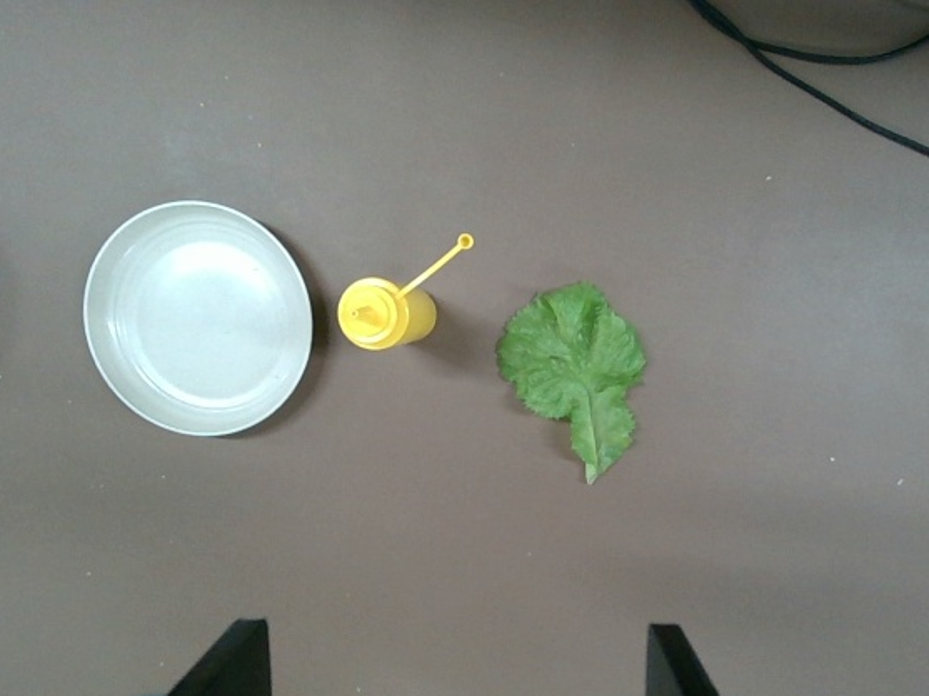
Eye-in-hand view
how much to move the arm left or right and up or down so it lines up with the leaf seen at <571, 354>
Round it.
7 centimeters to the right, then 6 centimeters up.
Camera-to-leaf seen at <571, 354> range? Round it.
About 54 centimeters.
